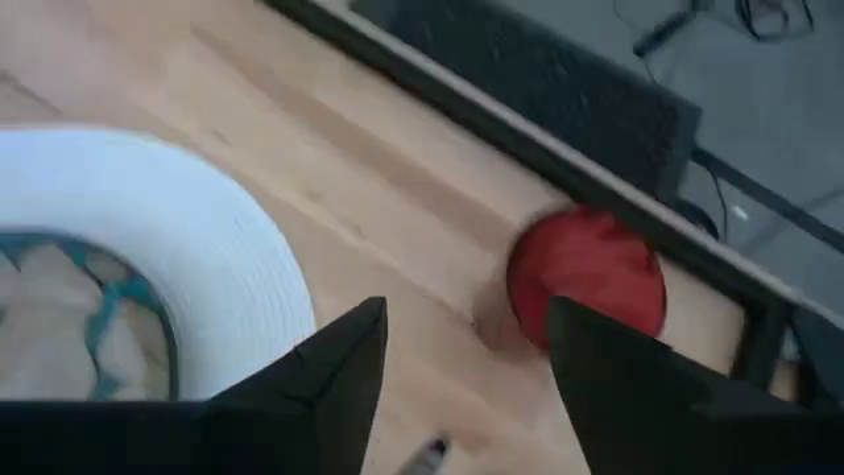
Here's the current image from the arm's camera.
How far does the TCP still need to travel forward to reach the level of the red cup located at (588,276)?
110 millimeters
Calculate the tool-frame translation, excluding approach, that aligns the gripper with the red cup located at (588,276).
Right 76 millimeters, down 42 millimeters
